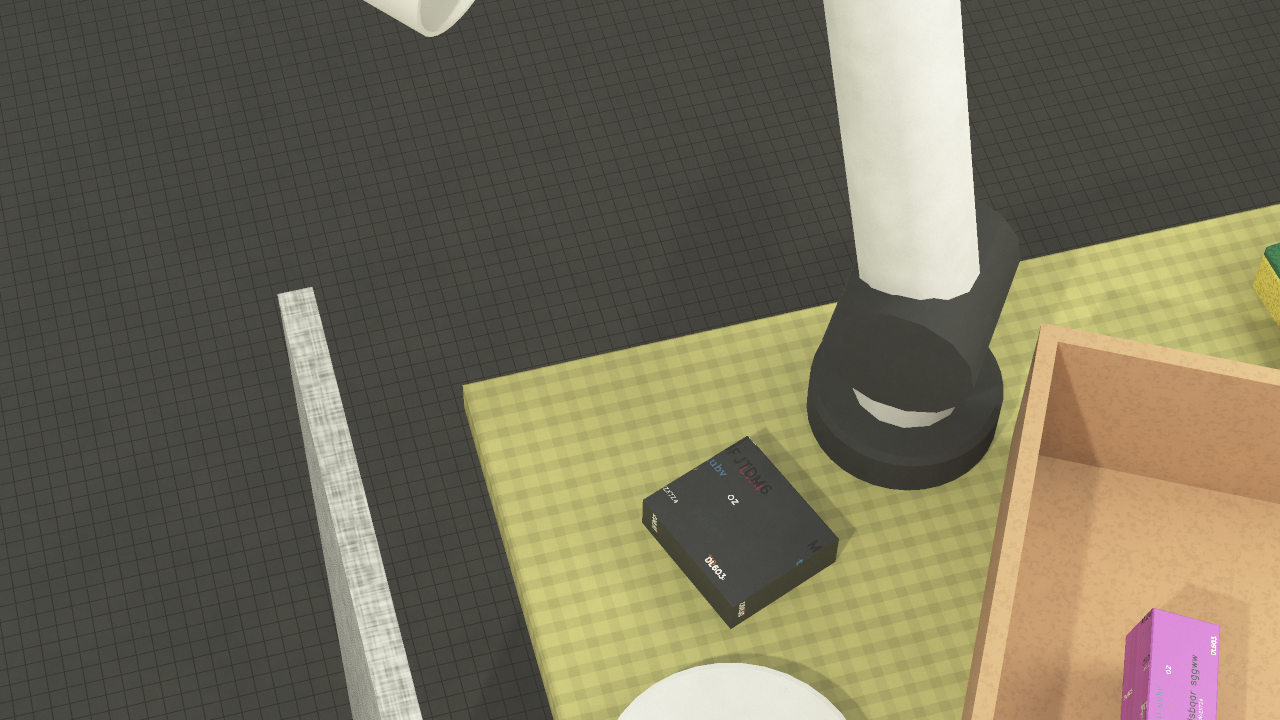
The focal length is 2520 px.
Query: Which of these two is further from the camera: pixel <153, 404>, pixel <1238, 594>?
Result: Pixel <153, 404>.
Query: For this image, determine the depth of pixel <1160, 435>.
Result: 1.46 m.
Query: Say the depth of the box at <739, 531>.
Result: 1.44 m.
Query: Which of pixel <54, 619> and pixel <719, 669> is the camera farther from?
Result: Pixel <54, 619>.
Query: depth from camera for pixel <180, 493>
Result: 2.41 m.
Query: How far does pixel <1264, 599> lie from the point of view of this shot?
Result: 1.45 m.
